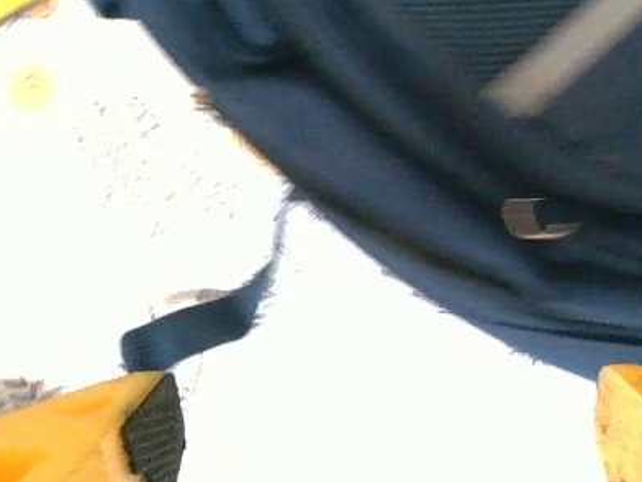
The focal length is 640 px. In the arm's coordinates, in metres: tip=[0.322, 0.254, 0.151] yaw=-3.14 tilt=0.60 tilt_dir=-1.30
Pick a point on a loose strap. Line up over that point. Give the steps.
Loose strap: at (202, 328)
Going straight down, the gripper lands at: (452, 309)
Gap right in the image ≈ -0.089 m
Gap up in the image ≈ -0.007 m
Image right, in the arm's axes = (cos(yaw), sin(yaw)) = (cos(-3.14), sin(-3.14)) = (-1.000, -0.002)
Image up, in the arm's axes = (-sin(yaw), cos(yaw)) = (0.002, -1.000)
Move = gap right × image right + gap up × image up = -0.089 × (-1.000, -0.002) + (-0.007) × (0.002, -1.000) = (0.089, 0.007) m
Goal = tip + move = (0.322, 0.254) + (0.089, 0.007) = (0.411, 0.261) m
Distance to move = √(0.089² + 0.007²) = 0.089 m
Lined up already (within 0.02 m)? 0.089 ≥ 0.02, so no
